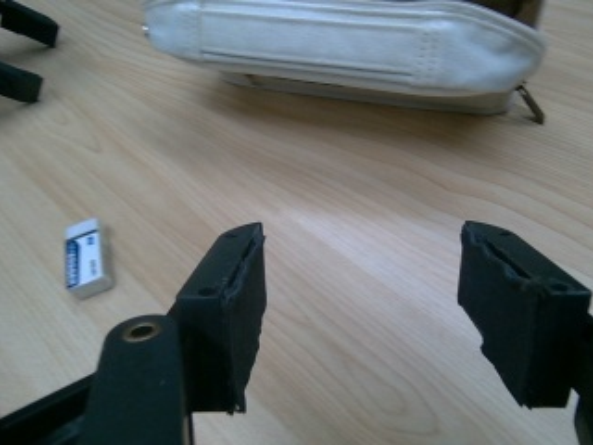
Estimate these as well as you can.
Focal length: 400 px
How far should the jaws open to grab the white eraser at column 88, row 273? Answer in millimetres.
20 millimetres

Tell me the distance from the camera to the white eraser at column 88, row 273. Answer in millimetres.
197 millimetres

